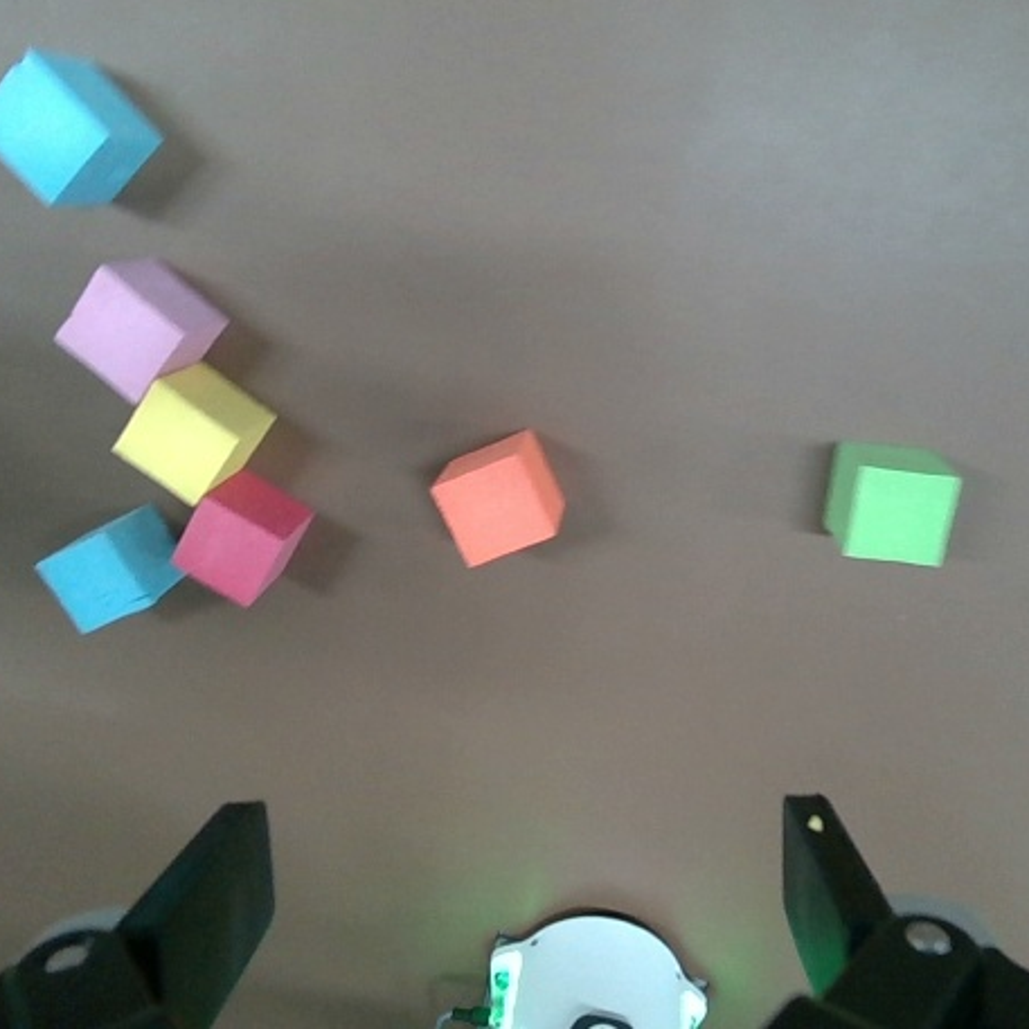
Please work out how wide the green cube is.
A) 15.8 centimeters
B) 29.7 centimeters
C) 4.5 centimeters
D) 8.5 centimeters
D
What depth does the camera see the orange block at?
A) 34.8 centimeters
B) 55.1 centimeters
B
